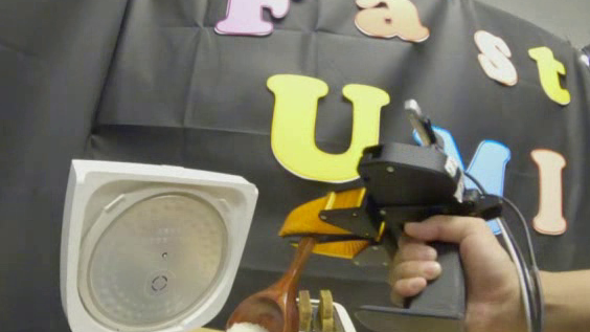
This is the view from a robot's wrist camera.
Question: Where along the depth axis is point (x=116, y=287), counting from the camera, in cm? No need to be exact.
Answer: About 32 centimetres.

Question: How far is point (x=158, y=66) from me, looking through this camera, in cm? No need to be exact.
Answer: Maybe 99 centimetres.

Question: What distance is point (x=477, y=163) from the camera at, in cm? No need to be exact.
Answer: 98 centimetres, roughly.

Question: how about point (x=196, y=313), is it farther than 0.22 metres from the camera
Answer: yes

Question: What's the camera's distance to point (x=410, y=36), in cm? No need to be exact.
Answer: I'd estimate 106 centimetres.

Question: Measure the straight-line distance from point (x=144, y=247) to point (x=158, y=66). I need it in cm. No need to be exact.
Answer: Somewhere around 85 centimetres.

